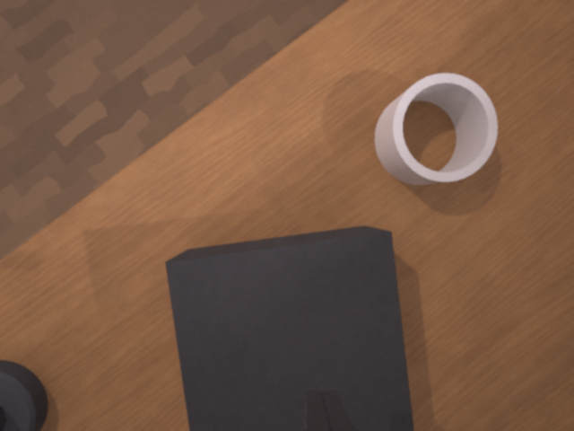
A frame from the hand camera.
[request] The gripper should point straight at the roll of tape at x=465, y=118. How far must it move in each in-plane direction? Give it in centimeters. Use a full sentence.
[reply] The horizontal and vertical correction to target the roll of tape is 15.8 cm right and 17.6 cm up.
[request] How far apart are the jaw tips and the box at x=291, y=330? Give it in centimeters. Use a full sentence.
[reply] The distance separating the box from the fingertips is 10.2 cm.
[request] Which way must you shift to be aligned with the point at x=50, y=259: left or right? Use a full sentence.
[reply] With the gripper as reference, the point at x=50, y=259 sits to the left.
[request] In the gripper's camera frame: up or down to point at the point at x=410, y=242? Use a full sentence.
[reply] In the wrist camera image, pointing straight at the point at x=410, y=242 requires the gripper to move up.
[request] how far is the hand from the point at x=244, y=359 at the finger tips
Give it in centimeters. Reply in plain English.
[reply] Straight-line range from the fingertips to the point at x=244, y=359: 11.3 cm.
